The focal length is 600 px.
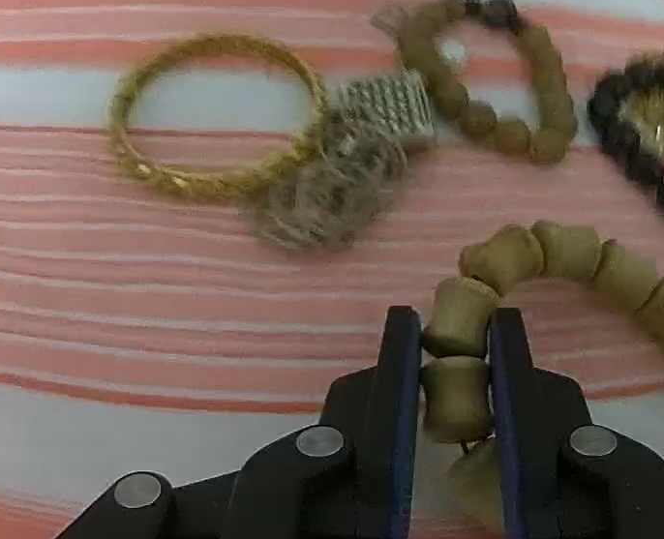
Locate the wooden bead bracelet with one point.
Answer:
(611, 280)

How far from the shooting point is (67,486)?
0.379 ft

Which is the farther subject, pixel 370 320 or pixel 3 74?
pixel 3 74

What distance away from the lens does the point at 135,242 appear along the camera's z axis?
14.8 centimetres

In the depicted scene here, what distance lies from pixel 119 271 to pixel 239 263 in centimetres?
3.1

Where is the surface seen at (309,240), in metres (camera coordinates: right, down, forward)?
(-0.006, -0.007, 0.147)

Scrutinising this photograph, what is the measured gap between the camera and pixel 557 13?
0.207m

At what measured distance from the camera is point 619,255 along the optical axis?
0.441 ft

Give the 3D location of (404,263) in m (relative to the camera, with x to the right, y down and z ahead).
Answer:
(0.018, -0.001, 0.148)

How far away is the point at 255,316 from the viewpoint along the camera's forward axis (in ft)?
0.457

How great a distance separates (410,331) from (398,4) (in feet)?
0.473

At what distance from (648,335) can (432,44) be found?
0.373 ft

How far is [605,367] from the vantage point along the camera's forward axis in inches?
5.30

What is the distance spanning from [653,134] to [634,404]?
0.301ft

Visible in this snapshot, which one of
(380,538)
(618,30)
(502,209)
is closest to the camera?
(380,538)

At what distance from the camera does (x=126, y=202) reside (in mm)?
154

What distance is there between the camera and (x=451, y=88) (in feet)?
0.563

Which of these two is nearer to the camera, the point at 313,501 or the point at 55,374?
the point at 313,501
